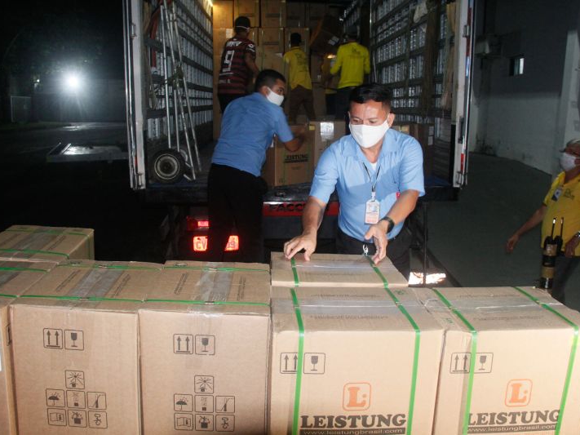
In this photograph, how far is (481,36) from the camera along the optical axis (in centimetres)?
1394

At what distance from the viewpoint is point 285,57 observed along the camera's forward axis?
8133 mm

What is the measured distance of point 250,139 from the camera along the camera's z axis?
448cm

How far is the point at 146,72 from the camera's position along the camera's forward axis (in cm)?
448

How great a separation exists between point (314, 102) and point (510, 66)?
6.29m

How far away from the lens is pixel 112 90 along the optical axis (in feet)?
152

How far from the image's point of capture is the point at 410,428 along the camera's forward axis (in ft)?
5.78

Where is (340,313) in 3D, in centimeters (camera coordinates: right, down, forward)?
(16, 30, 180)

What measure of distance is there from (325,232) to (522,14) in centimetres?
1009

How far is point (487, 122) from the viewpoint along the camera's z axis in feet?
47.5

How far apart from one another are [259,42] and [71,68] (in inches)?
1547

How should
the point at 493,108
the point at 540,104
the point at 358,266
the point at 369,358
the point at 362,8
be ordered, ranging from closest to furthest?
the point at 369,358 < the point at 358,266 < the point at 362,8 < the point at 540,104 < the point at 493,108

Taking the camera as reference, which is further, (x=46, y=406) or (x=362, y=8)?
(x=362, y=8)

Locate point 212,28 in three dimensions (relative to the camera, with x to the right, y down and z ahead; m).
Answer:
(-1.26, -3.08, 9.34)

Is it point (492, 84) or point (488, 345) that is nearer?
point (488, 345)

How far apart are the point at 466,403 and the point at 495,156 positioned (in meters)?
13.1

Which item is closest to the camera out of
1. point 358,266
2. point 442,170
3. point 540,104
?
point 358,266

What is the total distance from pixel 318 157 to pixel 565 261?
2.24 meters

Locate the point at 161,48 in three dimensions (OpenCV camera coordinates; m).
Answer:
(-1.18, -1.56, 5.28)

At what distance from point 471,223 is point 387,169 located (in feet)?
19.0

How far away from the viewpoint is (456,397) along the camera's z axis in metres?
1.75

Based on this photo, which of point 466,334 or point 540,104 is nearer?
point 466,334

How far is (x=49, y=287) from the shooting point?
193 cm
